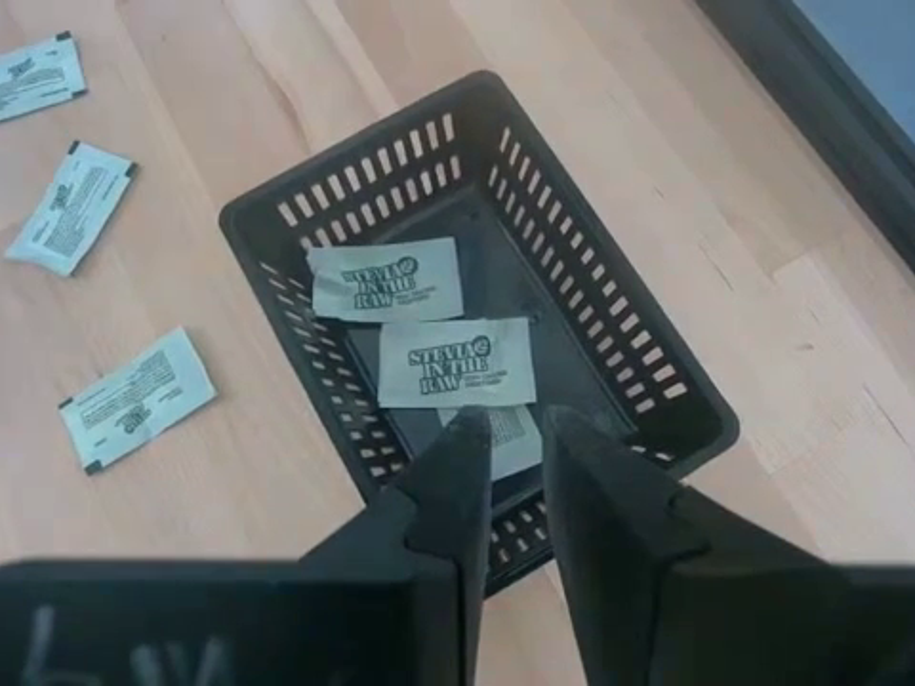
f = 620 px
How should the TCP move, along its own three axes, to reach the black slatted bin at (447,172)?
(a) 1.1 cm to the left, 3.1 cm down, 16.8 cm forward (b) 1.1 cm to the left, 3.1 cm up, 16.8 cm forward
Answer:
(b)
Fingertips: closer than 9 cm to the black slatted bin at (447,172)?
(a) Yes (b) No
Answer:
(b)
